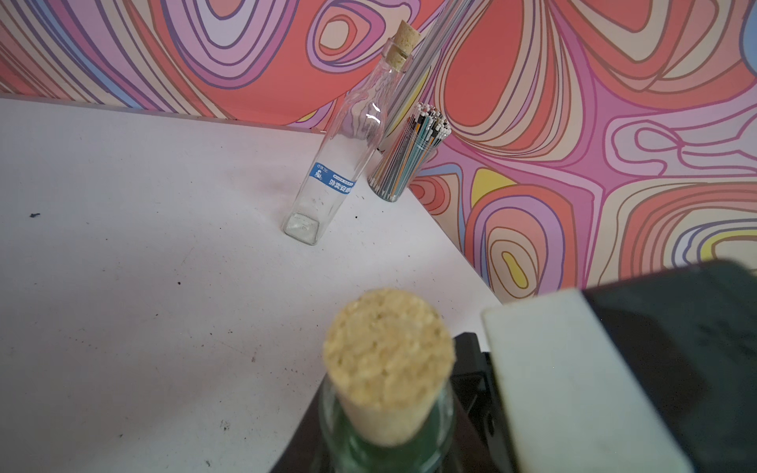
the bottle at 353,136 real-world length ... 27 centimeters
true width of the bottle at 353,136 ... 5 centimeters
the bottle at 353,136 z-depth ... 29 centimeters
